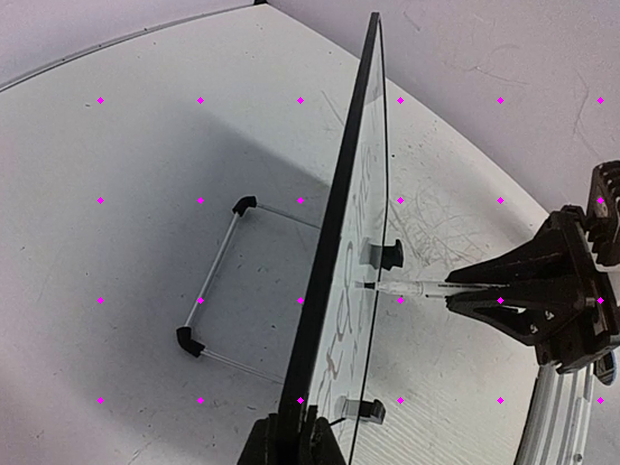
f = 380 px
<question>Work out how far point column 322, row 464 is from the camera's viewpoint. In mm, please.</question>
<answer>68 millimeters from the camera.</answer>
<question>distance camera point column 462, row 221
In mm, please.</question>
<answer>492 millimeters or so.</answer>
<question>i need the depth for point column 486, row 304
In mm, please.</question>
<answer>206 millimeters or so.</answer>
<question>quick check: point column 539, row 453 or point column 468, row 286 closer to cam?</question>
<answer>Point column 468, row 286 is the nearer one.</answer>
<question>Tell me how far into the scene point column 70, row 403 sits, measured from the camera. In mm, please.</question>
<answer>Its depth is about 212 millimeters.</answer>
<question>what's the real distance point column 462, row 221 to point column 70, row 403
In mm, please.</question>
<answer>The distance is about 486 millimeters.</answer>
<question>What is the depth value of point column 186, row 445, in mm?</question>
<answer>Depth: 230 millimeters.</answer>
